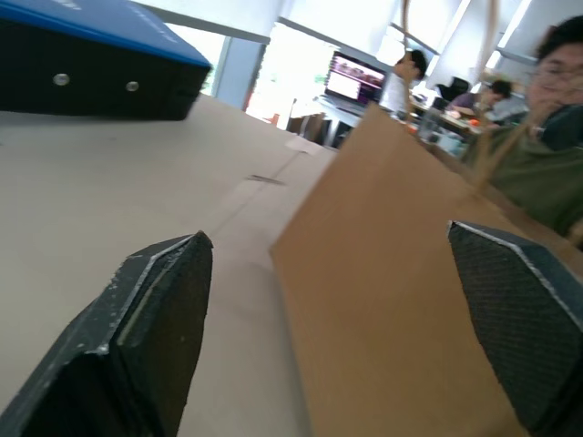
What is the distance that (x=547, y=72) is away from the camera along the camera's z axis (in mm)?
863

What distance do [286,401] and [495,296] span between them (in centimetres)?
16.9

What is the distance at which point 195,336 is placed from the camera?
0.081m

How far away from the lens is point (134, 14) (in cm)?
49.6

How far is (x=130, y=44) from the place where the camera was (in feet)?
1.325

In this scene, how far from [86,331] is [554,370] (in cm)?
7.8

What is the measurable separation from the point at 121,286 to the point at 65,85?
406mm

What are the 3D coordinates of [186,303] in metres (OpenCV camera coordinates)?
(-0.022, 0.017, 0.075)

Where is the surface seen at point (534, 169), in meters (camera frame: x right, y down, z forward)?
(0.614, -0.128, 0.898)

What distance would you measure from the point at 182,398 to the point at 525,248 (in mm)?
76

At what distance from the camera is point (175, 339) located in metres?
0.068

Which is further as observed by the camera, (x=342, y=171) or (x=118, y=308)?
(x=342, y=171)

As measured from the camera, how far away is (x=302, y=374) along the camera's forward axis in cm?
21.8

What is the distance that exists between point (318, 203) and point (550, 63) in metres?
0.927

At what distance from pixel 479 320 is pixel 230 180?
39.3 centimetres

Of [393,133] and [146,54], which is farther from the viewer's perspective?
[146,54]

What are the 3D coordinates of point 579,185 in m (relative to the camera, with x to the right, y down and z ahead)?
(0.669, -0.081, 0.823)

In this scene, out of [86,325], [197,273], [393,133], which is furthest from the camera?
[393,133]

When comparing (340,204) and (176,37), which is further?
(176,37)

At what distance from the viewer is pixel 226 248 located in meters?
0.328

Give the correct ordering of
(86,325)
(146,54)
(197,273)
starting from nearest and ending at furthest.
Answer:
1. (86,325)
2. (197,273)
3. (146,54)

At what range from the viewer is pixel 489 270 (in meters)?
0.080

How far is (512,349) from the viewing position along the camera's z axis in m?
0.072
